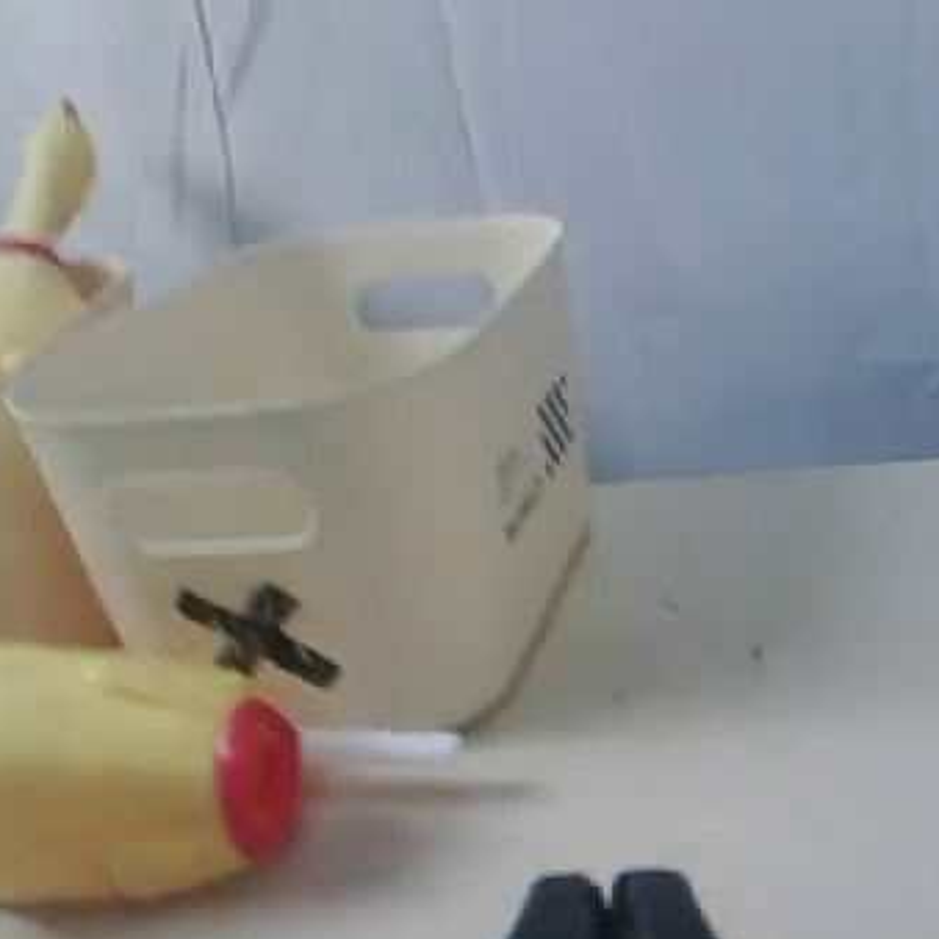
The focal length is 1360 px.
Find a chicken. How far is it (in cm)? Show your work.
Pixel: (12, 774)
Edges: (19, 646), (19, 904)
Size in the image = 904 - 646 = 258 px
True size ≈ 8.5 cm
Distance from the camera = focal length · true size / size in the image = 1360 · 8.5 / 258 = 44.8 cm
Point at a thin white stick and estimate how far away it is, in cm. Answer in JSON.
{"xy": [325, 746], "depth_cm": 51.3}
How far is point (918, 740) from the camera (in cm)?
47.6
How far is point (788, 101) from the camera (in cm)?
72.9
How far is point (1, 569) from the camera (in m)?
0.542
